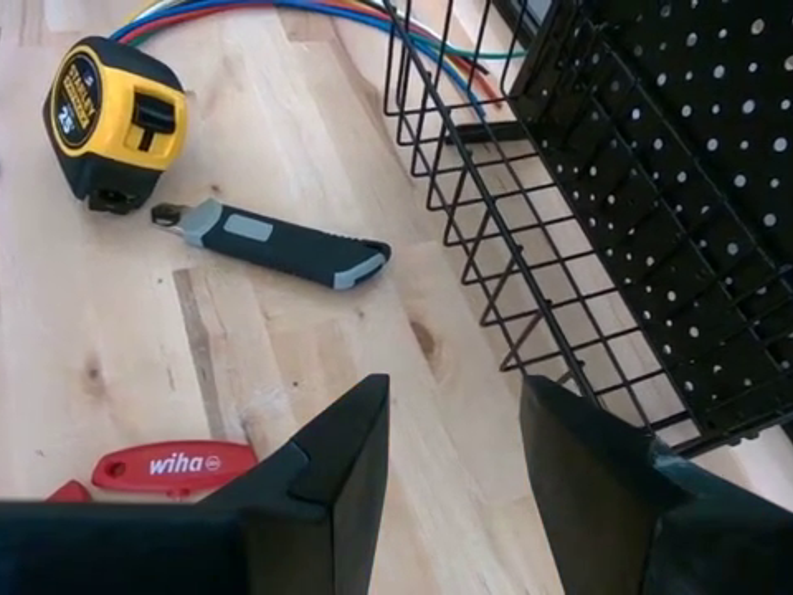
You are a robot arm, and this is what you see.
Which half of the picture would contain the tape measure, right or left, after a flip that keeps the top and bottom edges where they are? Answer: right
Are both of these false from the camera's view: 'the tape measure is left of the gripper' and 'the gripper is right of the tape measure'? Answer: no
